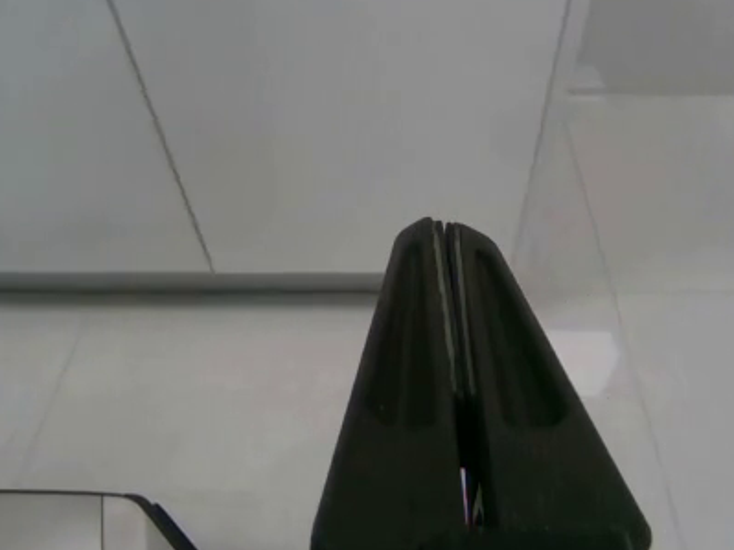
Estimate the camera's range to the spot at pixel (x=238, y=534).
Maybe 69.6 cm.

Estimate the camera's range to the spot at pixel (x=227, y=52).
Maybe 58.1 cm.

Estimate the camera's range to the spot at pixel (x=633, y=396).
Maybe 77.4 cm.

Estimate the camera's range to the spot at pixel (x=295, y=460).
Maybe 74.4 cm.

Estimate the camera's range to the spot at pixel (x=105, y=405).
Maybe 80.3 cm.

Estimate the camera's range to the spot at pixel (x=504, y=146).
Maybe 67.0 cm.

